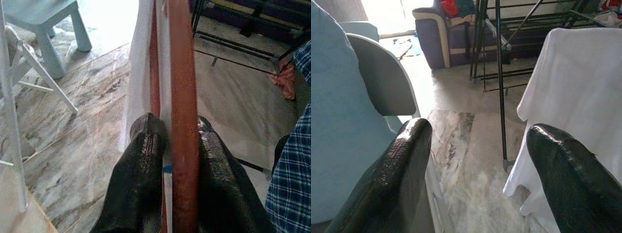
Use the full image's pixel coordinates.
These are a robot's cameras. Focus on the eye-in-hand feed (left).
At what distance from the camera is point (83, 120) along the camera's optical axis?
889 millimetres

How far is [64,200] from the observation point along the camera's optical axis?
703mm

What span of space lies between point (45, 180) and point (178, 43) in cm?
83.2

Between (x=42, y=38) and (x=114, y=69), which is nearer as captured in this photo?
(x=42, y=38)

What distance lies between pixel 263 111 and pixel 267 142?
0.183 meters

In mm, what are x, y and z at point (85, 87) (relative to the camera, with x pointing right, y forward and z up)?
(-356, 993, 136)

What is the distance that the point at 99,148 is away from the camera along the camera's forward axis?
82.5cm

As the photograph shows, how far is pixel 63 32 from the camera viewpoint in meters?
1.209

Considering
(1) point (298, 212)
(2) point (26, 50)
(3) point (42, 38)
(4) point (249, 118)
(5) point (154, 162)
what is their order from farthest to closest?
(4) point (249, 118), (3) point (42, 38), (2) point (26, 50), (1) point (298, 212), (5) point (154, 162)

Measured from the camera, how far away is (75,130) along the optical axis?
0.858 meters

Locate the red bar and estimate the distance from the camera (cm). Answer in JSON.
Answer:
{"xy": [183, 97], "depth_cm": 6.2}

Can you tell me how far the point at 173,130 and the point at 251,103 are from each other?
1.118 metres

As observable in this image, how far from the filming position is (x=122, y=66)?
3.630 feet

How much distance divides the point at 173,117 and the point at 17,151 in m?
0.653

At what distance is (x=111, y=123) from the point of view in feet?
2.944

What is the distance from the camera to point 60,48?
112.7 cm

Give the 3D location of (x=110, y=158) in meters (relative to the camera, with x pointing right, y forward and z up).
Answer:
(-0.186, 0.805, -0.180)

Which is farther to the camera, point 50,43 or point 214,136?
point 50,43
